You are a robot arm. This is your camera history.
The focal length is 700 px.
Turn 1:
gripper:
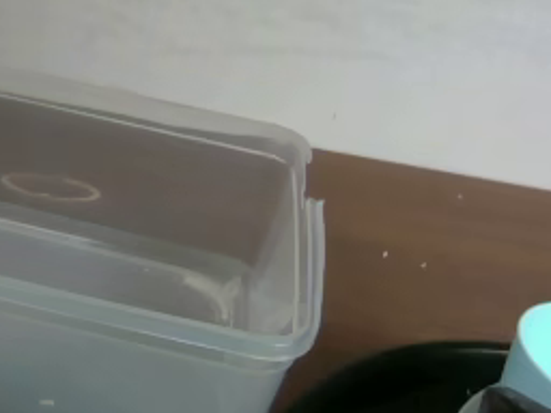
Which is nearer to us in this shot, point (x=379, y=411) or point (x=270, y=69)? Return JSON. {"estimate": "point (x=379, y=411)"}
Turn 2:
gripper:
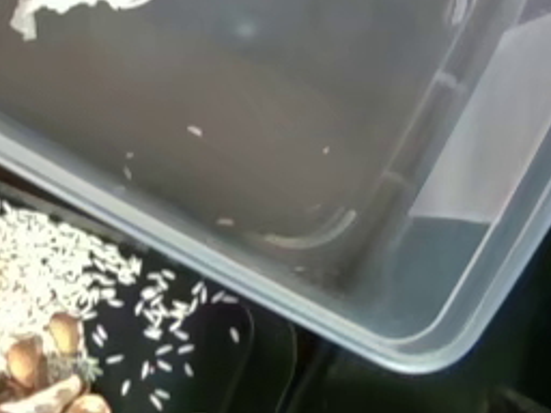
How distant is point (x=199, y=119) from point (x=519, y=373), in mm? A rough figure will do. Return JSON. {"estimate_mm": 171}
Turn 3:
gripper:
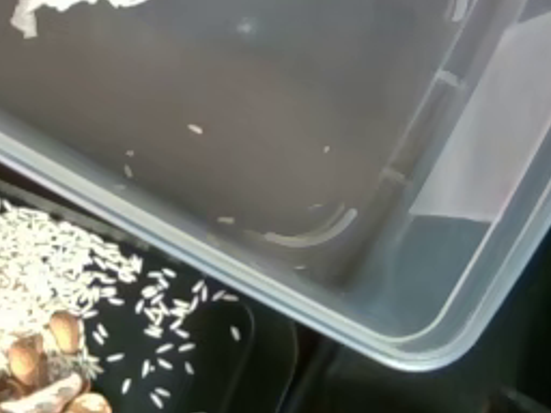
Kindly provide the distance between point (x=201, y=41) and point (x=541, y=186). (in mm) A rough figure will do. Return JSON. {"estimate_mm": 147}
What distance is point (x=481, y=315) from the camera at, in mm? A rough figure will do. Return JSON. {"estimate_mm": 206}
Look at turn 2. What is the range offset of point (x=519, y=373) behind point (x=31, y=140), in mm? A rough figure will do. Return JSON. {"estimate_mm": 46}
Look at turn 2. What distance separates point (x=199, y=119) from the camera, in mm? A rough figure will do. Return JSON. {"estimate_mm": 293}
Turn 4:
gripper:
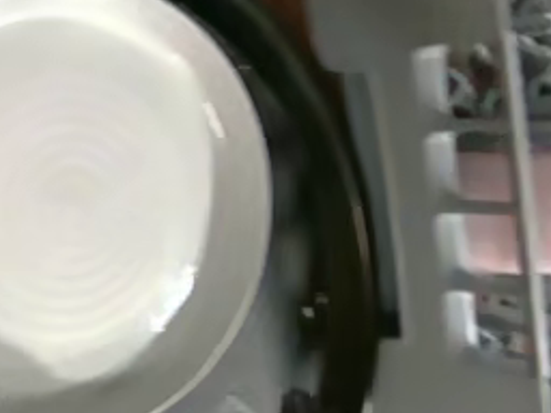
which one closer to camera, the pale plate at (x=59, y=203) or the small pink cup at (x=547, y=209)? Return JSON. {"estimate": "pale plate"}
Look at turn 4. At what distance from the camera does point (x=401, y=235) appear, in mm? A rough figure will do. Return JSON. {"estimate_mm": 379}
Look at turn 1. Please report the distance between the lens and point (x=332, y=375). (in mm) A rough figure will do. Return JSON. {"estimate_mm": 359}
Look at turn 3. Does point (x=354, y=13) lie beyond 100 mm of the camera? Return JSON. {"estimate": true}
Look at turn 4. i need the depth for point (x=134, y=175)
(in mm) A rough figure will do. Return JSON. {"estimate_mm": 308}
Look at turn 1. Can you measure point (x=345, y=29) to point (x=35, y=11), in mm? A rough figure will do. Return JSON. {"estimate_mm": 263}
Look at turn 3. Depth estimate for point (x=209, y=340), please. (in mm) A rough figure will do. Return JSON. {"estimate_mm": 296}
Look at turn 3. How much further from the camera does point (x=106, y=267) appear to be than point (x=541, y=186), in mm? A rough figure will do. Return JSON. {"estimate_mm": 76}
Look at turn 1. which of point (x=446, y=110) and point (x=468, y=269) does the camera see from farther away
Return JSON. {"estimate": "point (x=446, y=110)"}
